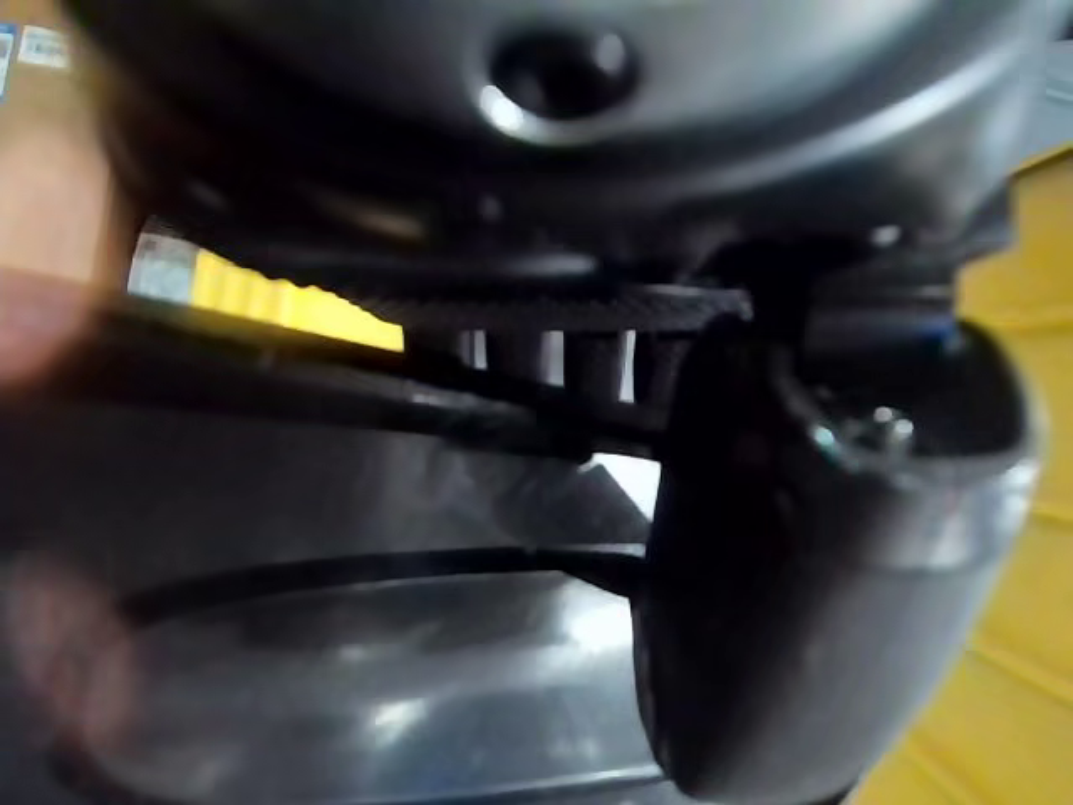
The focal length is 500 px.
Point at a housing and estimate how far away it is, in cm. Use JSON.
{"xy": [503, 67], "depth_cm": 4.0}
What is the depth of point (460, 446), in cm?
10.6
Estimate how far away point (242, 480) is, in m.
0.098
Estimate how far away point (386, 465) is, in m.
0.104
